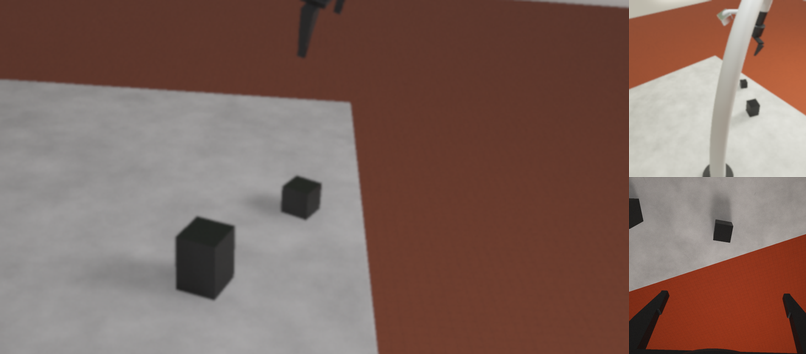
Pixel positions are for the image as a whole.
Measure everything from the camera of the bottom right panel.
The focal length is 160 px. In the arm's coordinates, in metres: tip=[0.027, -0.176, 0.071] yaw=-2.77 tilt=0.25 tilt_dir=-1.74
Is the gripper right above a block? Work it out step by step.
Block: at (722, 231)
Going straight down, the gripper lands at: (720, 238)
Offset right in the picture ≈ 0.004 m
Offset up in the picture ≈ 0.013 m
Picture right, in the arm's axes = (cos(yaw), sin(yaw)) = (cos(-2.77), sin(-2.77)) = (-0.932, -0.363)
Picture up, in the arm's axes = (-sin(yaw), cos(yaw)) = (0.363, -0.932)
Move = offset right × picture right + offset up × picture up = 0.004 × (-0.932, -0.363) + 0.013 × (0.363, -0.932) = (0.001, -0.014) m
Goal = tip + move = (0.027, -0.176) + (0.001, -0.014) = (0.028, -0.190) m
Distance to move = √(0.001² + (-0.014)²) = 0.014 m
Lined up (within 0.02 m)? 0.014 < 0.02, so yes
